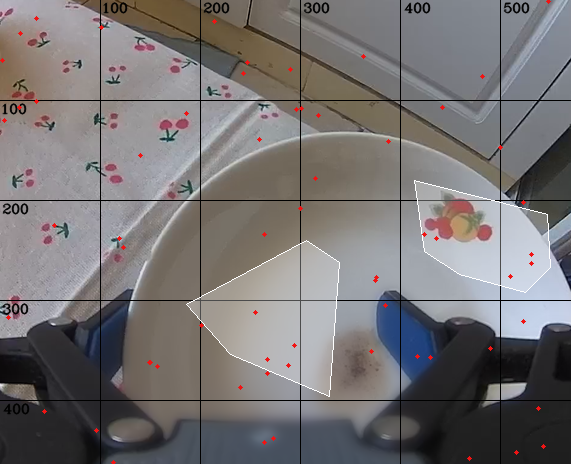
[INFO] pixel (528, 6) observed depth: 22.5 in
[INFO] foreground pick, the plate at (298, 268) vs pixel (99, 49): the plate at (298, 268)
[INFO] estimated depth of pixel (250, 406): 5.7 in
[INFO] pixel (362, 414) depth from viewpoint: 5.9 in
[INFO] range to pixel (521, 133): 30.2 in
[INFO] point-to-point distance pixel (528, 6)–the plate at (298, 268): 26.1 in
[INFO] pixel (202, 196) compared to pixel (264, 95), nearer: pixel (202, 196)
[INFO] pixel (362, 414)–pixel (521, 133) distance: 31.0 in
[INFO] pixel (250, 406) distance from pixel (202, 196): 2.9 in
